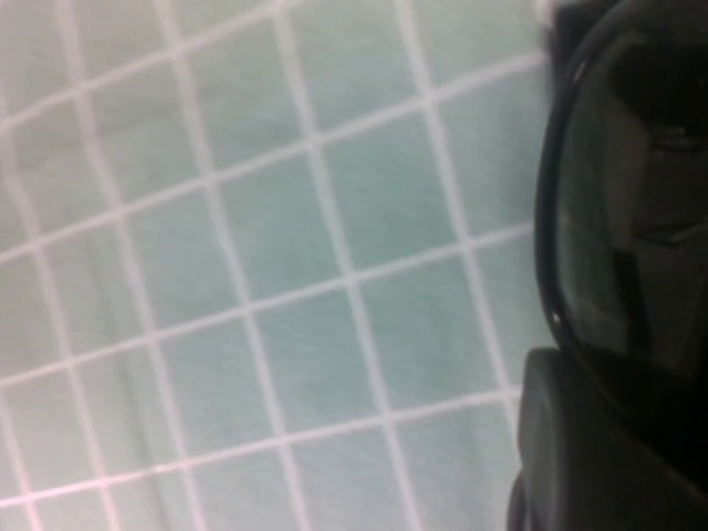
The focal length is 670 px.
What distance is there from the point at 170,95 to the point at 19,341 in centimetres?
11.9

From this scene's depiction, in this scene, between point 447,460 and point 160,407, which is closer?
point 447,460

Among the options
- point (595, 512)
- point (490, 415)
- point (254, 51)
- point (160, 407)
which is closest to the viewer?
point (595, 512)

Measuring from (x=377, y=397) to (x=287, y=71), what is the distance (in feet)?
0.375

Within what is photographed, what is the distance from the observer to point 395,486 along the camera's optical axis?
0.223m

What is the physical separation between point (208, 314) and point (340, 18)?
112 millimetres

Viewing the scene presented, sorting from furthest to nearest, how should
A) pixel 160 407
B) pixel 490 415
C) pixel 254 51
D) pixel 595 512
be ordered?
pixel 160 407
pixel 254 51
pixel 490 415
pixel 595 512

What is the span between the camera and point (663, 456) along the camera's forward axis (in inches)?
3.85

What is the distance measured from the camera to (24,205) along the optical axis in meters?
0.270

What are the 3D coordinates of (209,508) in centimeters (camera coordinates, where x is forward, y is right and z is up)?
(24.9, -5.2, -8.4)

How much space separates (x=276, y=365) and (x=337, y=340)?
0.026 meters

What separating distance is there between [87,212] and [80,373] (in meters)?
0.063

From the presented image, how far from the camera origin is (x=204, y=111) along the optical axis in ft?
0.785

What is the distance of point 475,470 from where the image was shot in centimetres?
21.4

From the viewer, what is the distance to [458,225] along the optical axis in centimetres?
21.1

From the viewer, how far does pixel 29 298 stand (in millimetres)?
272

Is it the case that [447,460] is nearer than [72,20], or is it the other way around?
[447,460]

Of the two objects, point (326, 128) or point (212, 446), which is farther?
point (212, 446)

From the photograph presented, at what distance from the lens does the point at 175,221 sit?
246mm

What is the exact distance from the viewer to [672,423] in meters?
0.096

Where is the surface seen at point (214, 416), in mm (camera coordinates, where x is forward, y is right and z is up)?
(246, -50, -50)

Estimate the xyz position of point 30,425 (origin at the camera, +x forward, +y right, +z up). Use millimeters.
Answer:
(276, -131, -59)

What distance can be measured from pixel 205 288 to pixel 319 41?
0.094 m
